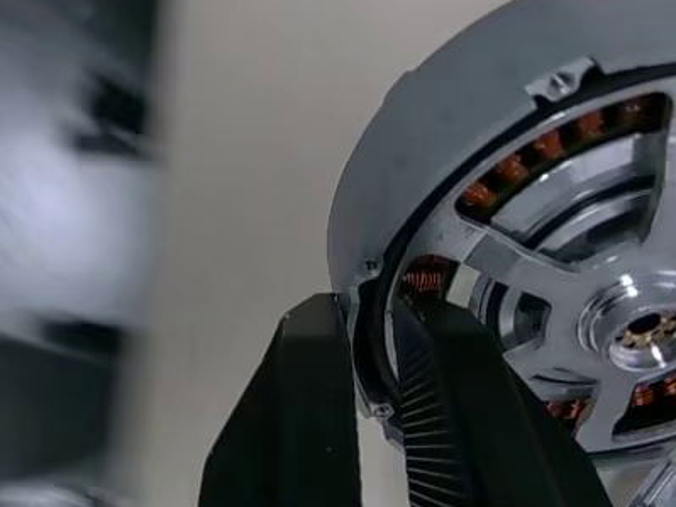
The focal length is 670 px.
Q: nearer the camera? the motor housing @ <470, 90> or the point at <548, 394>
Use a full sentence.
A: Of the motor housing @ <470, 90> and the point at <548, 394>, the one in front from the camera's view is the motor housing @ <470, 90>.
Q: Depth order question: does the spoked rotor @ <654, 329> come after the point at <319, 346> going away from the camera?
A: Yes
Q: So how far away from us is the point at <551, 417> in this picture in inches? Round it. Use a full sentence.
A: Seen from the camera, the point at <551, 417> lies at a depth of 3 in.
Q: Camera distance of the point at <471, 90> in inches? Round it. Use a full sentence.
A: The point at <471, 90> appears at a camera distance of 3 in.
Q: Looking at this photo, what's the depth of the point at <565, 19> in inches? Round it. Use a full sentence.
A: Along the camera's viewing axis, the point at <565, 19> is 3 in out.
